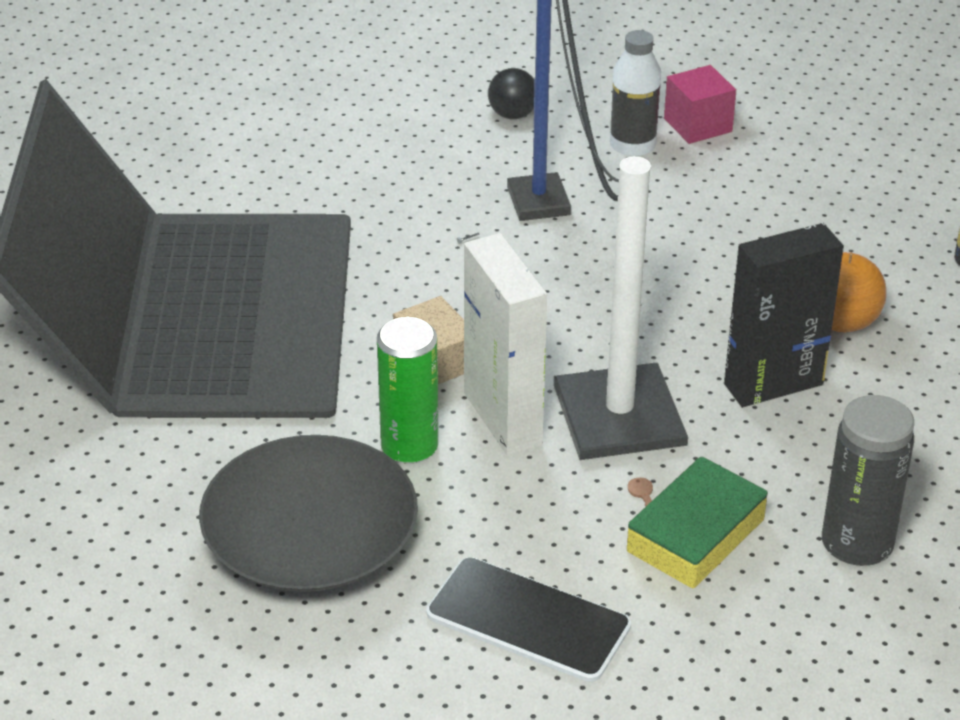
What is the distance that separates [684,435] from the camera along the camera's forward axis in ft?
6.186

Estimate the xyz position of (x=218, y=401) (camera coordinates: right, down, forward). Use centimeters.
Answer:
(-24.3, 3.8, 192.2)

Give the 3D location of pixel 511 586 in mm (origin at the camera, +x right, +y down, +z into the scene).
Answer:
(27, 191, 1750)

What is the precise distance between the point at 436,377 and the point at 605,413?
0.175m

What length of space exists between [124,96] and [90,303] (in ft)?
1.501

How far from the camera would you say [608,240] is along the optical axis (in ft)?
6.991

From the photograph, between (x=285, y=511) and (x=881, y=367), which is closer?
(x=285, y=511)

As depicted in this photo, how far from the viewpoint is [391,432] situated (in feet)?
6.077

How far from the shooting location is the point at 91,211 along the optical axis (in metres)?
2.017

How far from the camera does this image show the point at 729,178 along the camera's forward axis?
7.267 ft

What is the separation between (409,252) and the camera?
211.4cm

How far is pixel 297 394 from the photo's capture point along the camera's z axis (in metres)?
1.930

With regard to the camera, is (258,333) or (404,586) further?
(258,333)

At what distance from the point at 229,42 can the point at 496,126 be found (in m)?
0.355

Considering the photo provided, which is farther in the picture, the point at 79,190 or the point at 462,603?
the point at 79,190

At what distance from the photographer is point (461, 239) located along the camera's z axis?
6.959 feet

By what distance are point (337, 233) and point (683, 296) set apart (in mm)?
359
